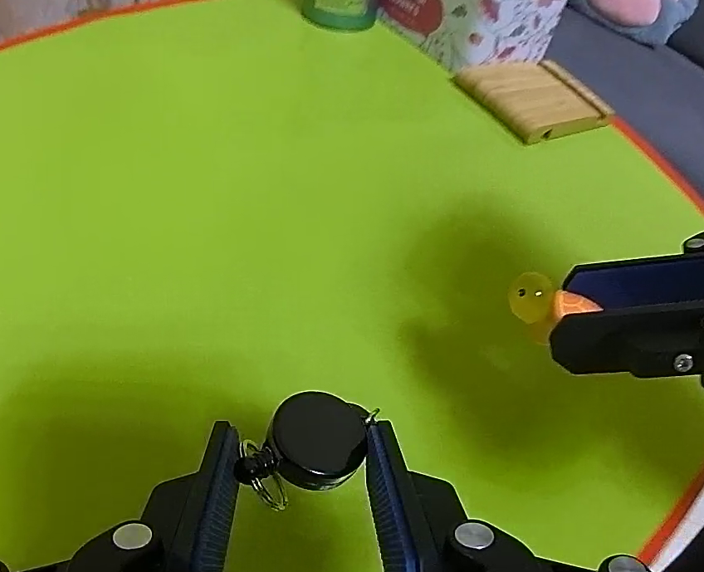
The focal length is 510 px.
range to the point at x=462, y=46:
35.7 cm
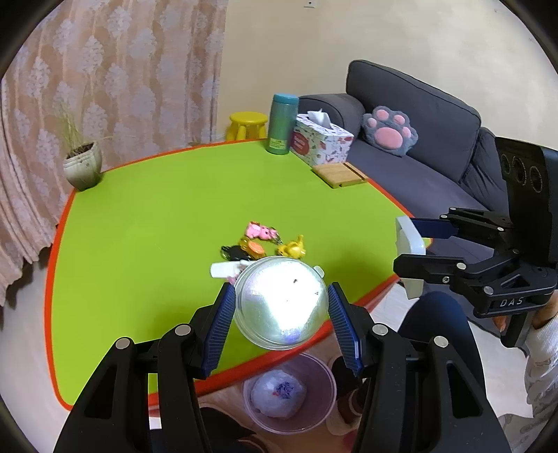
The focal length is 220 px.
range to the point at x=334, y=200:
42.0 cm
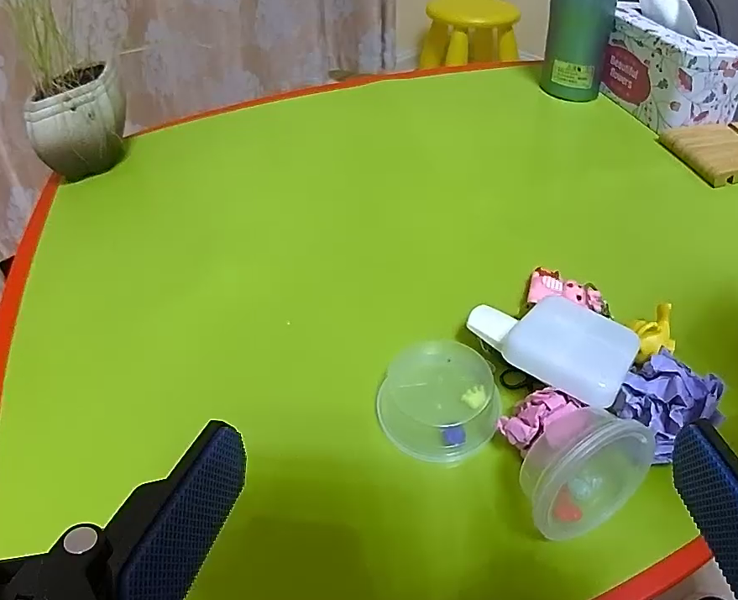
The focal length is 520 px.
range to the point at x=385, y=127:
44.5 cm
